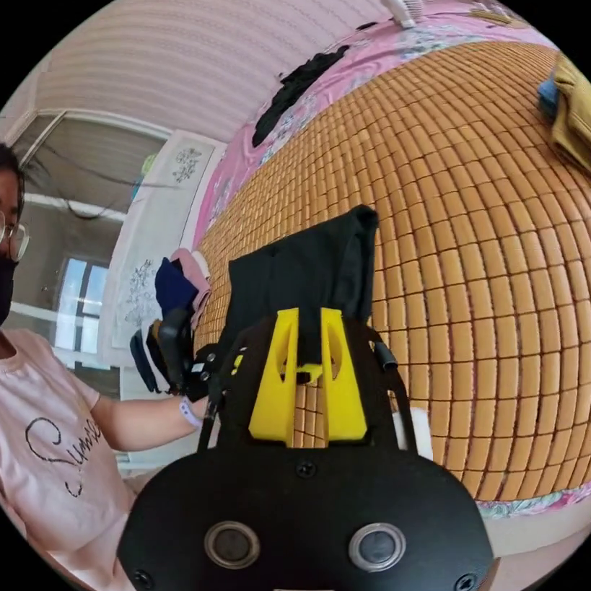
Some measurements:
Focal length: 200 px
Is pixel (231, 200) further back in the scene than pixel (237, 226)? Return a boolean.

True

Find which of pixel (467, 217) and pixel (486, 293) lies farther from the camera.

Pixel (467, 217)

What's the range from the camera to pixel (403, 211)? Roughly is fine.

22 cm

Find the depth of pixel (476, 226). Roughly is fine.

15 cm

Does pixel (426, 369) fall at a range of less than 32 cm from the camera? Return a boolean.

True

